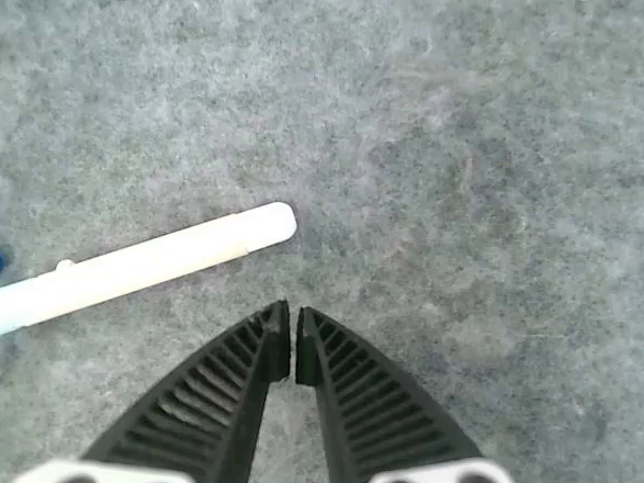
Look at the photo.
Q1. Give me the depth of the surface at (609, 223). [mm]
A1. 134 mm.

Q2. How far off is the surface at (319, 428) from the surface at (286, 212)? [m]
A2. 0.06 m.

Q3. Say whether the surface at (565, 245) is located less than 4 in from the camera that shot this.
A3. No.

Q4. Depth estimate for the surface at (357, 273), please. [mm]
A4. 138 mm.

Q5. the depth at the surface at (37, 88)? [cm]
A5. 15 cm.

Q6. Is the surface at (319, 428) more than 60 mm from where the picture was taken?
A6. Yes.

